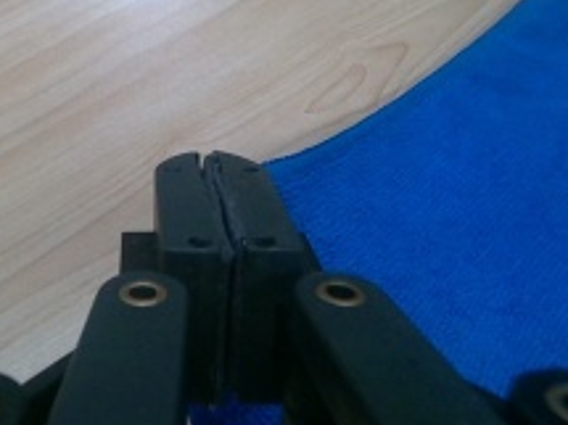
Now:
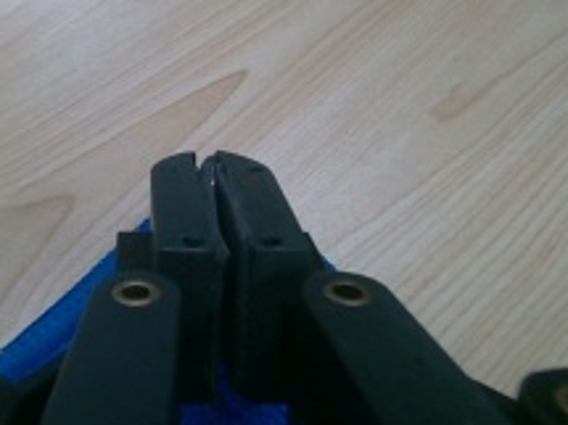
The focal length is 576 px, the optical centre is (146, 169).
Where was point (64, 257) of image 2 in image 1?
[412, 75]
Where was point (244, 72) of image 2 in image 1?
out of view
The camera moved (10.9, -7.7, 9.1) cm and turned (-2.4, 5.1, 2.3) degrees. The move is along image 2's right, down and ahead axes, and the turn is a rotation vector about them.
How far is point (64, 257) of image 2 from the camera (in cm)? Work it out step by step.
Match in image 1: (412, 75)
Lens distortion: small
Without the rotation = (412, 75) rotated by (2.4, -5.1, -2.3) degrees = (350, 45)
Disparity in x = 350 − 64 = 286 px
Pixels from centre = 350 − 146 = 204 px
Depth = (focal length × move right − pixels from centre × move ahead) / disparity = (576 × 10.9 − 204 × 9.1) / 286 = (6278.4 − 1856.4) / 286 = 4422 / 286 = 15.5 cm
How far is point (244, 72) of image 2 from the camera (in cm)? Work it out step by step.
Match in image 1: out of view, so can't triangulate
Depth by eye ≈ 19.0 cm
